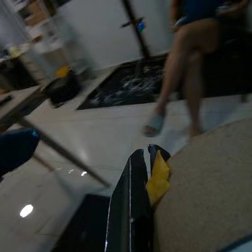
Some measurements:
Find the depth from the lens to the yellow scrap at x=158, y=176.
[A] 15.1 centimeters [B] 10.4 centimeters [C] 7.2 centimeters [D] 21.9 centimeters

C

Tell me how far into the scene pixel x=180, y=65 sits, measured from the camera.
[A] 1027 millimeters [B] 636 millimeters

A

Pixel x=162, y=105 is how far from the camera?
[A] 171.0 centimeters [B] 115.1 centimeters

B

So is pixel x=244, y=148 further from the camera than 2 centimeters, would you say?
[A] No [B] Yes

B

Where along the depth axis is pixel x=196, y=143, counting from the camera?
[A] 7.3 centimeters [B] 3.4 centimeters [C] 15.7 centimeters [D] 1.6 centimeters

A

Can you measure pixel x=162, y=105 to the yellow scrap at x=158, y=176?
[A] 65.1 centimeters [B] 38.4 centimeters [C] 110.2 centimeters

C

